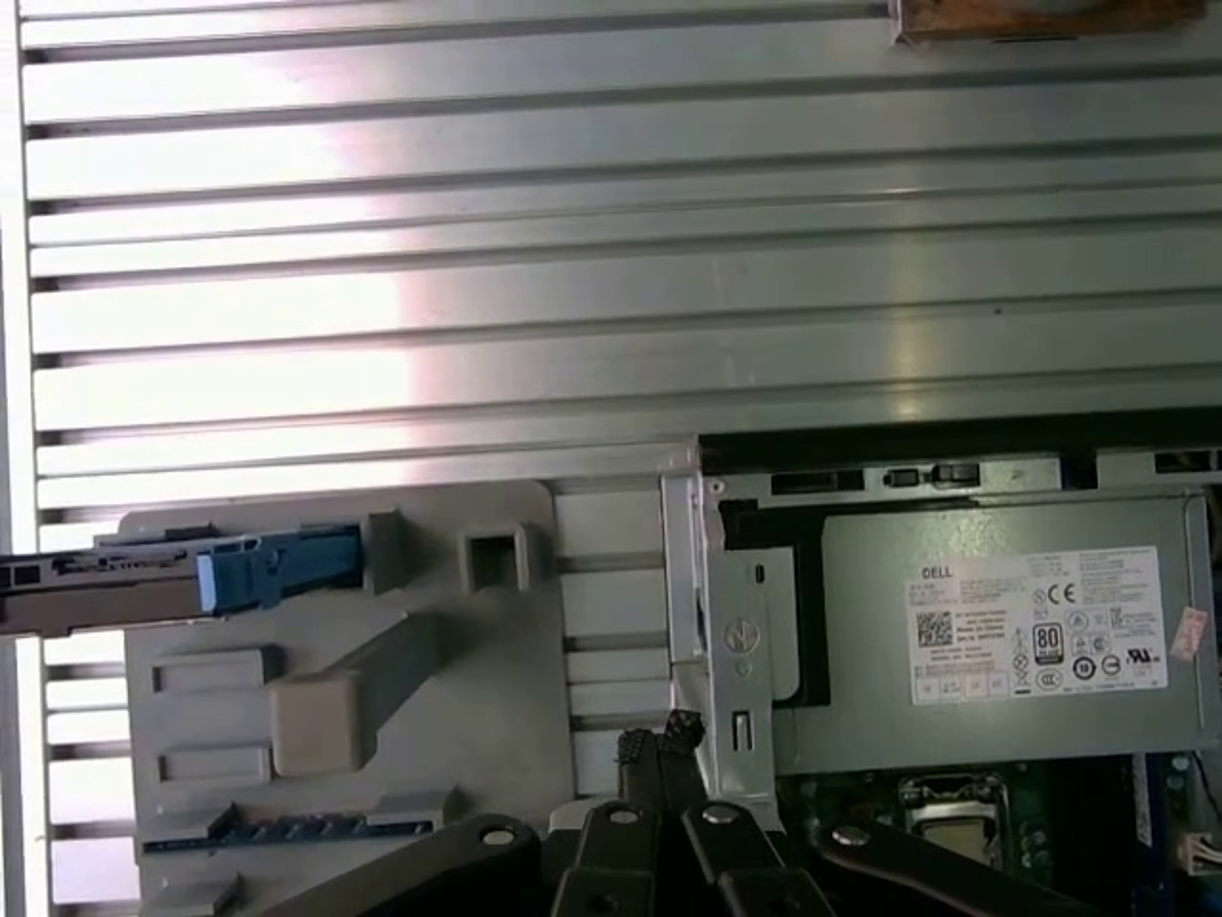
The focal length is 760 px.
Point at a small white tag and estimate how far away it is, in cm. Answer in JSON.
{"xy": [1194, 619], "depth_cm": 22.4}
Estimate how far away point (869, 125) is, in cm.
38.8
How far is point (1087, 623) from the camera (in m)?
0.224
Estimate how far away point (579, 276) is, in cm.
38.6
